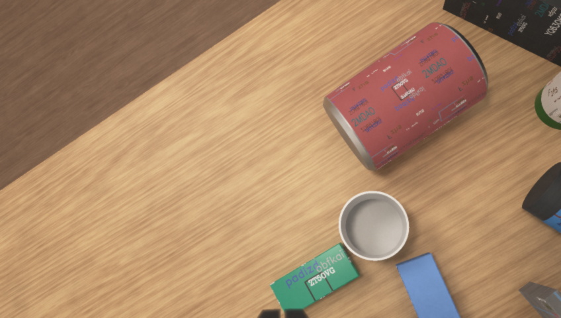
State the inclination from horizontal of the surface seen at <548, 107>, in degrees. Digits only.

90

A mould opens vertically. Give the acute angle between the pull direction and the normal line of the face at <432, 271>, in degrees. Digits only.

0

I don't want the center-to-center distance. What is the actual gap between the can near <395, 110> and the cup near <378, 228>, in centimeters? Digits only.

1.8

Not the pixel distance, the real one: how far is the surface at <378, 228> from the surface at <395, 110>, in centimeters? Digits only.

10.7

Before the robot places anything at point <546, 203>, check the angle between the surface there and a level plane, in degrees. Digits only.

41

